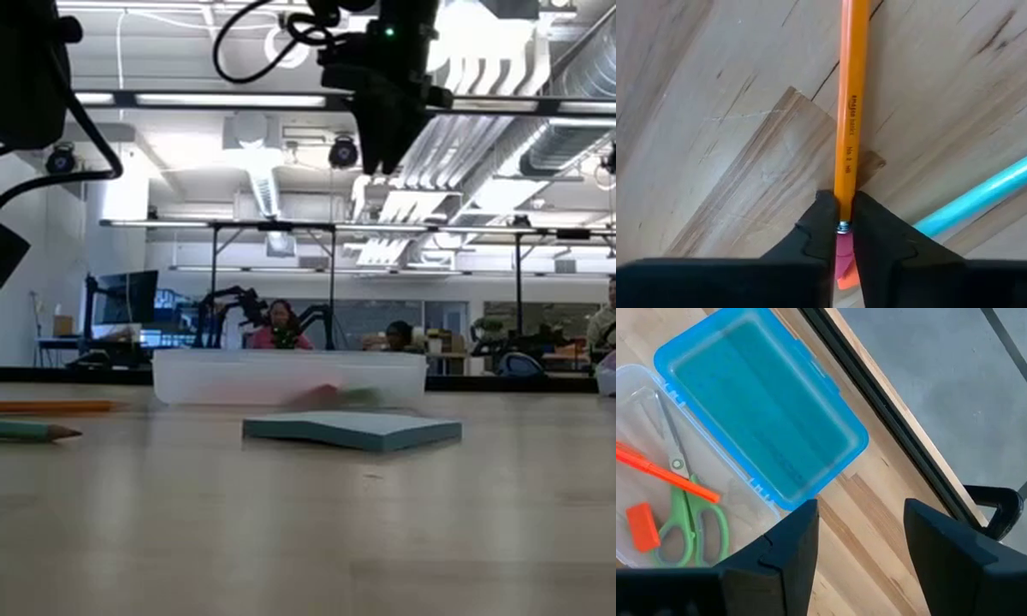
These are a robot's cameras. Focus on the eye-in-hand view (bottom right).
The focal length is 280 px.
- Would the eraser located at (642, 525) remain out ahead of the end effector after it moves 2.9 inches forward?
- yes
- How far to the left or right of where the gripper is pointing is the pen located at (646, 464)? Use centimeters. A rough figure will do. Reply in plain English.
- To be in line with the pen located at (646, 464), the fingertips should slide 21 centimeters left.
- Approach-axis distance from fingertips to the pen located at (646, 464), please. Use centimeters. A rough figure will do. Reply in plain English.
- Looking down the gripper's axis, the fingertips are behind the pen located at (646, 464) by 16 centimeters.
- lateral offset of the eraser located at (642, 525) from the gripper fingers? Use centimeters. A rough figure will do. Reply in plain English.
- Lining my fingers up with the eraser located at (642, 525) takes a sideways move of 21 centimeters left.
